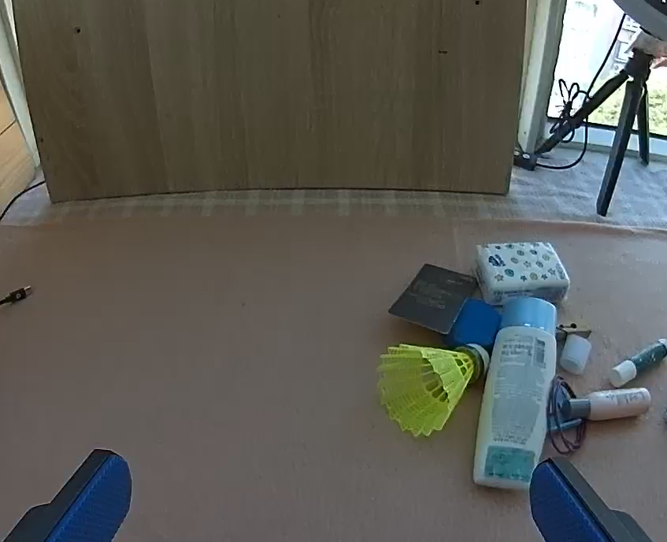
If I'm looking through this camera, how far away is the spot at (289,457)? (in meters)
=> That's 0.299 meters.
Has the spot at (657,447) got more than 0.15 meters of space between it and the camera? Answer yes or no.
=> Yes.
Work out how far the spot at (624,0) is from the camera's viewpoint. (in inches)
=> Approximately 15.2 inches.
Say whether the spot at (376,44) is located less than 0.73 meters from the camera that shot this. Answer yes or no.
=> Yes.
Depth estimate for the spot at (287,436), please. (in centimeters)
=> That's 31.0 centimeters.
